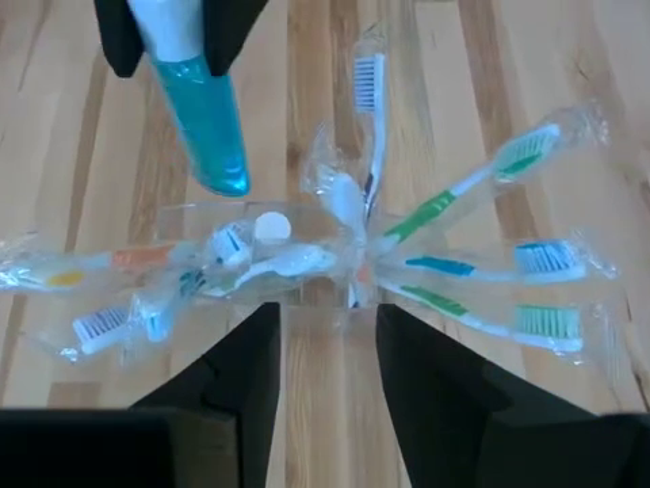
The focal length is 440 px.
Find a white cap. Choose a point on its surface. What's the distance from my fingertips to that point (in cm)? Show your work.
Where the fingertips would meet: pixel (330, 320), depth ≈ 10.9 cm
White cap: pixel (183, 33), depth ≈ 10.9 cm
Forward = object depth - fingertip depth = 10.9 - 10.9 = 0.0 cm
Right of the fingertips ≈ -3.7 cm
Down from the fingertips ≈ -7.1 cm
Distance = sqrt(forward^2 + right^2 + down^2) = sqrt(0.0^2 + (-3.7)^2 + (-7.1)^2) = 8.0 cm
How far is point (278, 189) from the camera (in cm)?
37.6
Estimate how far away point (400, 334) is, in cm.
8.7
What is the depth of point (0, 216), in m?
0.376
